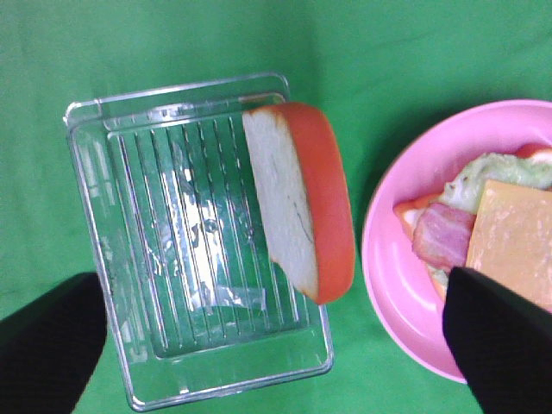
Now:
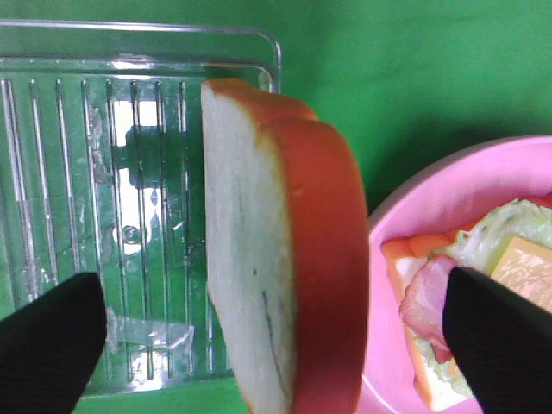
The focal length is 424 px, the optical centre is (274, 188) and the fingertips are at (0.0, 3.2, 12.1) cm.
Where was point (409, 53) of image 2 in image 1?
[381, 68]
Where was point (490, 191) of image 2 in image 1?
[469, 154]
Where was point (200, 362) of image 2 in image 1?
[274, 317]
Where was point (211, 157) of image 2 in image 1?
[256, 158]
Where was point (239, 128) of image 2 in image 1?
[266, 123]
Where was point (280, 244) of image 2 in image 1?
[294, 166]
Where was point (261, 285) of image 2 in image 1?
[292, 201]
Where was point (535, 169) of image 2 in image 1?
[500, 132]
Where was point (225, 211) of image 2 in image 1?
[269, 184]
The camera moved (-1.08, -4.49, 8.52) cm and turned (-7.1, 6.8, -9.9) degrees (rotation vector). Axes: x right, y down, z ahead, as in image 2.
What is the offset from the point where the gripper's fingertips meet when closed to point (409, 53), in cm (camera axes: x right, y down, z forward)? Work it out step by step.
In image 1: (381, 68)
Lens distortion: small
Without the rotation = (381, 68) rotated by (7.1, -6.8, 9.9) degrees = (356, 30)
Disparity in x = 356 − 409 = -53 px
Pixels from centre = 356 − 274 = 82 px
Depth = (focal length × move right − pixels from centre × move ahead) ÷ disparity = (424 × (-1.08) − 82 × 8.52) ÷ (-53) = (-457.92 − 698.64) ÷ (-53) = -1156.56 ÷ (-53) = 21.8 cm
Right of the camera = (x − centre x) × depth ÷ focal length = (409 − 274) × 21.8 ÷ 424 = 6.9 cm
Down from the camera = (y − centre y) × depth ÷ focal length = (53 − 188) × 21.8 ÷ 424 = -6.9 cm
Offset = (right, down, depth) − fingertips = (6.9, -6.9, 21.8) − (0.0, 3.2, 12.1) = (6.9, -10.1, 9.7) cm
Between the fingers? no
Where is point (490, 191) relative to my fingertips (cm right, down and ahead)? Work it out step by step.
In image 1: (469, 154)
Lens distortion: small
Without the rotation = (469, 154) rotated by (7.1, -6.8, 9.9) degrees = (420, 132)
Disparity in x = 420 − 490 = -70 px
Pixels from centre = 420 − 274 = 146 px
Depth = (focal length × move right − pixels from centre × move ahead) ÷ disparity = (424 × (-1.08) − 146 × 8.52) ÷ (-70) = (-457.92 − 1243.92) ÷ (-70) = -1701.84 ÷ (-70) = 24.3 cm
Right of the camera ≈ 12.2 cm
Down from the camera ≈ 0.2 cm
Offset = (right, down, depth) − fingertips = (12.2, 0.2, 24.3) − (0.0, 3.2, 12.1) = (12.2, -3.0, 12.2) cm
Between the fingers? no
